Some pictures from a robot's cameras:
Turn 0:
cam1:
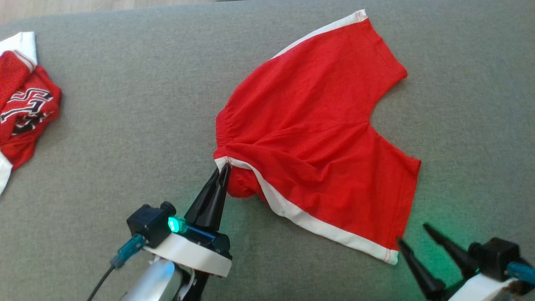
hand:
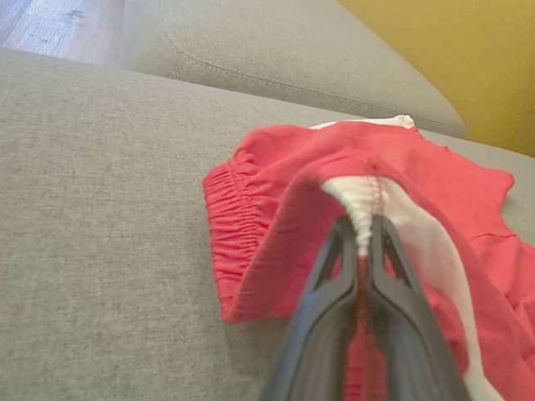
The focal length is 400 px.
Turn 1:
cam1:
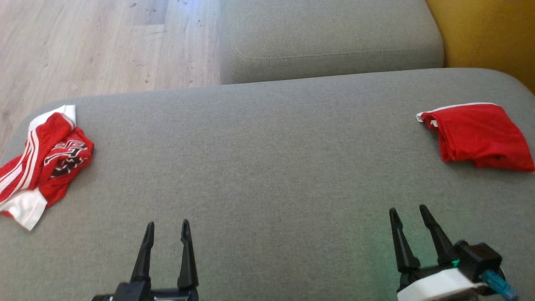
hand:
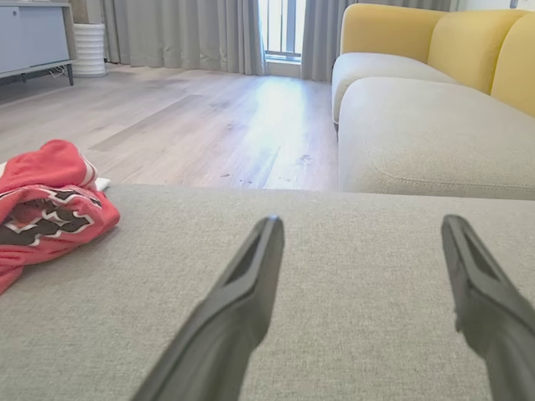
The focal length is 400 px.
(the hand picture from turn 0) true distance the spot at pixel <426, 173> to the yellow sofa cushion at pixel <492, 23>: 25 inches
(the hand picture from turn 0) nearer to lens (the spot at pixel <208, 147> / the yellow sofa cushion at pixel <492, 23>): the spot at pixel <208, 147>
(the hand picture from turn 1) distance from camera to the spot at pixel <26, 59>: 98 inches
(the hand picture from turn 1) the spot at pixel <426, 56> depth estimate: 103 inches
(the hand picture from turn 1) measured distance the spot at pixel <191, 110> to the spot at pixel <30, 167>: 84 inches
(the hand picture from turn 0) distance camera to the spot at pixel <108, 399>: 5 inches
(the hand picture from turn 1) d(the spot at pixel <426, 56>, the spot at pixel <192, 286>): 110 inches
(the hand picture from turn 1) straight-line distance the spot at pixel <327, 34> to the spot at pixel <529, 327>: 150 inches
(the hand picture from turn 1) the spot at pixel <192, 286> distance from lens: 12 inches
